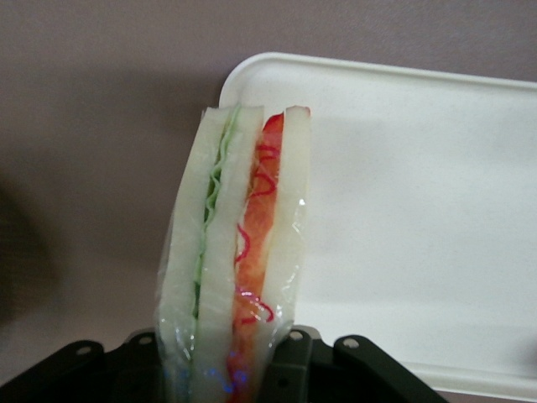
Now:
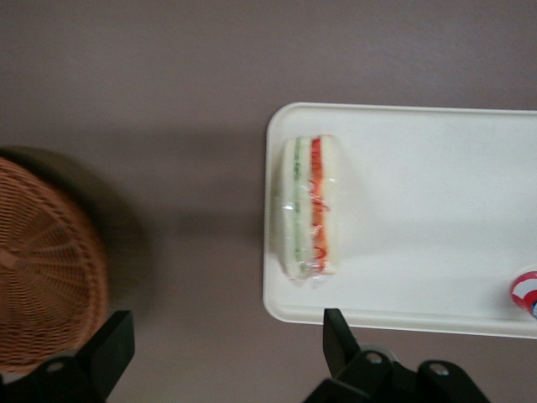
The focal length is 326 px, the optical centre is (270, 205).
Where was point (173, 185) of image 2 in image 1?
[77, 173]
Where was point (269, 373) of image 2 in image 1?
out of view
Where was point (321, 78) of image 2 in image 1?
[312, 14]
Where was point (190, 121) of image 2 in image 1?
[98, 72]
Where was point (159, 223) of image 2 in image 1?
[59, 226]
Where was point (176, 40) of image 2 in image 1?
out of view
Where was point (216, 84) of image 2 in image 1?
[138, 11]
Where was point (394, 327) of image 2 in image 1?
hidden
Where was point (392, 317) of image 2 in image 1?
hidden
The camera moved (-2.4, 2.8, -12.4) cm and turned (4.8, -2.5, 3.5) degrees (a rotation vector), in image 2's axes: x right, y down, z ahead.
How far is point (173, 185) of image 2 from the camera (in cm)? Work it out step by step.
Match in image 1: (77, 173)
Lens distortion: small
With the camera's turn undone = (77, 173) rotated by (-4.8, 2.5, -3.5) degrees = (96, 212)
Disparity in x = 96 - 173 = -77 px
Pixels from centre = 96 - 270 = -174 px
Depth = (focal length * move right - pixels from centre * move ahead) / disparity = (326 * (-2.4) - (-174) * (-12.4)) / (-77) = (-782.4 - 2157.6) / (-77) = -2940 / (-77) = 38.2 cm
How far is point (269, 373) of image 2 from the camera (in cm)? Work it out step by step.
Match in image 1: out of view, so can't triangulate
Depth by eye: about 45.9 cm
